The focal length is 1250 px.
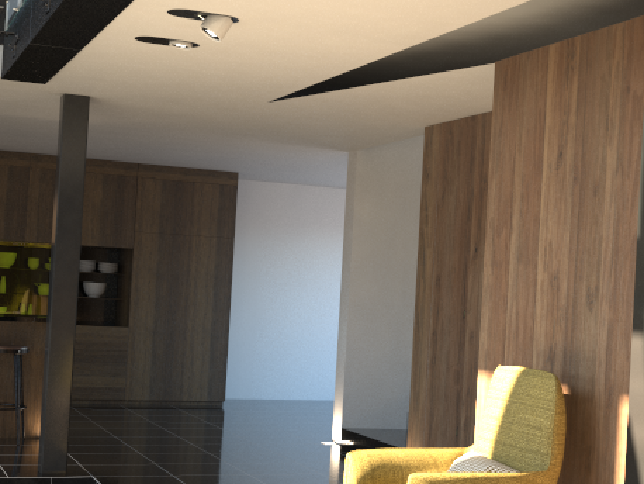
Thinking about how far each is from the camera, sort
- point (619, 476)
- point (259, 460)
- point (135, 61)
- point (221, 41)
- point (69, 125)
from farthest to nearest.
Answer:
1. point (259, 460)
2. point (69, 125)
3. point (135, 61)
4. point (221, 41)
5. point (619, 476)

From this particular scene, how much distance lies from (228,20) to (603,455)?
2720 millimetres

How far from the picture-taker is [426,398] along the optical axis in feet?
30.1

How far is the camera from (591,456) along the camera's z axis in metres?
5.54

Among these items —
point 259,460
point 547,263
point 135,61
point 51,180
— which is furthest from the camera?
point 51,180

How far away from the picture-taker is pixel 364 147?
11172 mm

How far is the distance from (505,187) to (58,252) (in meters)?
3.81

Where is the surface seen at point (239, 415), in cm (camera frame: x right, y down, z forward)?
(-87, 186, 1350)

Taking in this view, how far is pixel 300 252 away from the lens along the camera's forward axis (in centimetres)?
1575

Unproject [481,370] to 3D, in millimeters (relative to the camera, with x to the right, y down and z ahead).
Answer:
(855, 690, 6625)

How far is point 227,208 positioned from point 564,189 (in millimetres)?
8882

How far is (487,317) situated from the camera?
260 inches

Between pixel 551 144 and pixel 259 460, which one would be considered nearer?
pixel 551 144

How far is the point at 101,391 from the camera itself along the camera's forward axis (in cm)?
1402

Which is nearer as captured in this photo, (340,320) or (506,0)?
(506,0)

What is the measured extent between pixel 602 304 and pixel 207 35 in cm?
232

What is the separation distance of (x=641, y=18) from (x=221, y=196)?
9466 millimetres

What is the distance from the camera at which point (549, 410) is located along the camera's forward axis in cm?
544

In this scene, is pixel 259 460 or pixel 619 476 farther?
pixel 259 460

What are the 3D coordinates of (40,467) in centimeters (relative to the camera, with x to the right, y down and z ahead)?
(-198, 160, 904)

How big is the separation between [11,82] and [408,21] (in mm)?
3787

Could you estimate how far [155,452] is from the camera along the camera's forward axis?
34.0 ft

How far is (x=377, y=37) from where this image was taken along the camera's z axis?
6.31m
